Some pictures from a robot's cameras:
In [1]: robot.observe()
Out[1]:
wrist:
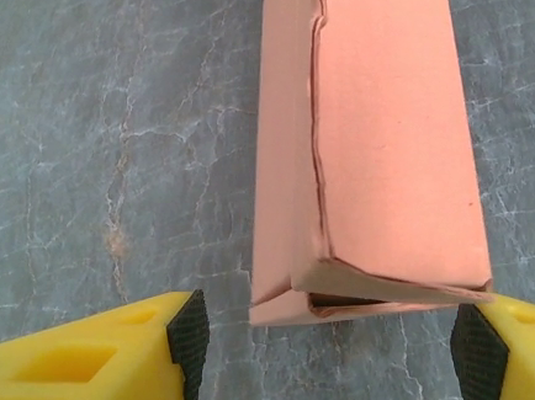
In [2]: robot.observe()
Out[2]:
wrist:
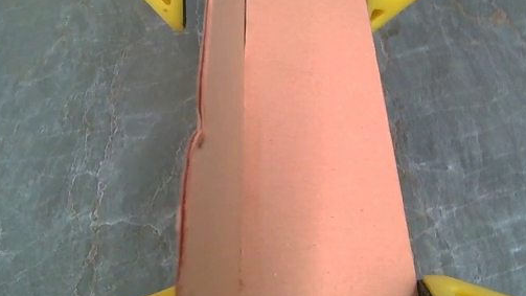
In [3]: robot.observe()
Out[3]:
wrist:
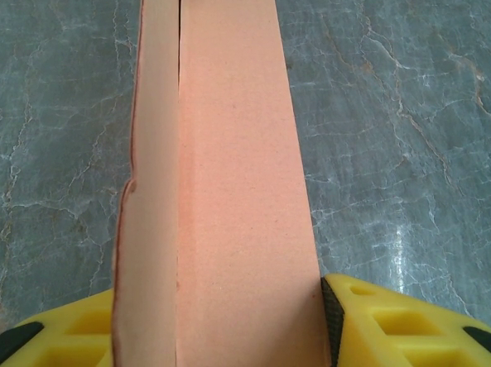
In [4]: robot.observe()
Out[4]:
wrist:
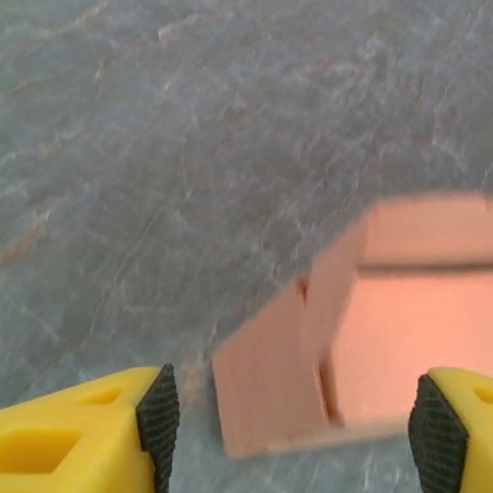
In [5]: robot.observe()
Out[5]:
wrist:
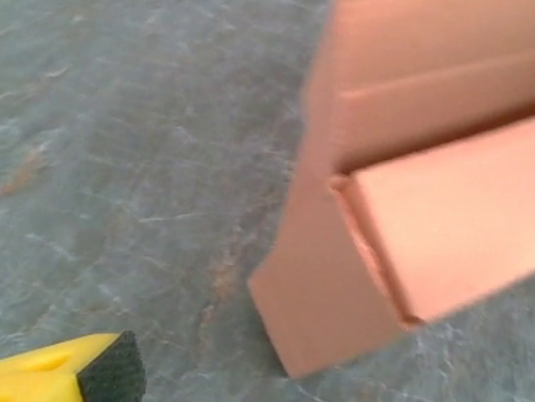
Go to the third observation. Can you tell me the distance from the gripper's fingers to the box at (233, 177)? ~3.3 cm
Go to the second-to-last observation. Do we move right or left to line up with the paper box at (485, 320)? Right
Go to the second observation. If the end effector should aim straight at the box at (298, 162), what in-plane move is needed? 0.7 cm to the left; 2.7 cm up
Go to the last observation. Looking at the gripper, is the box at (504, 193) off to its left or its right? Right
